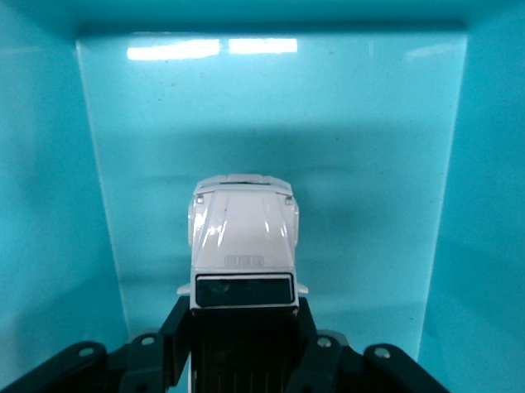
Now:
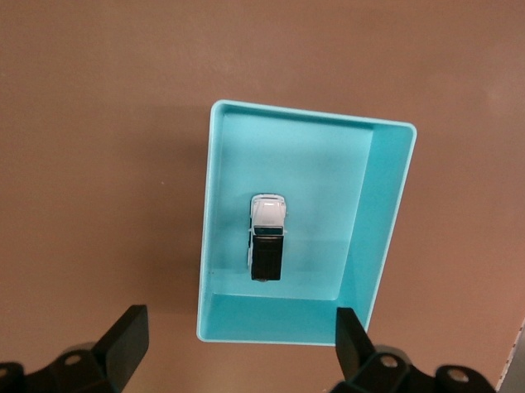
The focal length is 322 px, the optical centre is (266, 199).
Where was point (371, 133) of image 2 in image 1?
[463, 41]
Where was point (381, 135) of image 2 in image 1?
[504, 32]
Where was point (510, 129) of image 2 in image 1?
out of view
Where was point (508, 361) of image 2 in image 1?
out of view
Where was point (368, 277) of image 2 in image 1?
out of view
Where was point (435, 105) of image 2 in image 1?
out of view
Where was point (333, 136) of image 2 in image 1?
[365, 65]
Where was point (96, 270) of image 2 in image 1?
out of view
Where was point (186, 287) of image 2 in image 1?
out of view
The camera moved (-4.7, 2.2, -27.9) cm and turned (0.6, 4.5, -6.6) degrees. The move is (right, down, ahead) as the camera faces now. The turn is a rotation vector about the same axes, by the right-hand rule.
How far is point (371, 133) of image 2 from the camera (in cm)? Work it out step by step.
In image 1: (463, 41)
Lens distortion: small
Corrected for the turn = (463, 41) rotated by (-0.6, -4.5, 6.6) degrees = (445, 73)
Disparity in x = 445 - 371 = 74 px
Pixels from centre = 445 - 266 = 179 px
Depth = (focal length * move right - pixels from centre * move ahead) / disparity = (322 * (-4.7) - 179 * (-27.9)) / 74 = (-1513.4 - (-4994.1)) / 74 = 3480.7 / 74 = 47.0 cm
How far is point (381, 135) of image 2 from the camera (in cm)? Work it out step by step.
In image 1: (504, 32)
Lens distortion: small
Corrected for the turn = (504, 32) rotated by (-0.6, -4.5, 6.6) degrees = (482, 70)
Disparity in x = 482 - 381 = 101 px
Pixels from centre = 482 - 266 = 216 px
Depth = (focal length * move right - pixels from centre * move ahead) / disparity = (322 * (-4.7) - 216 * (-27.9)) / 101 = (-1513.4 - (-6026.4)) / 101 = 4513 / 101 = 44.7 cm
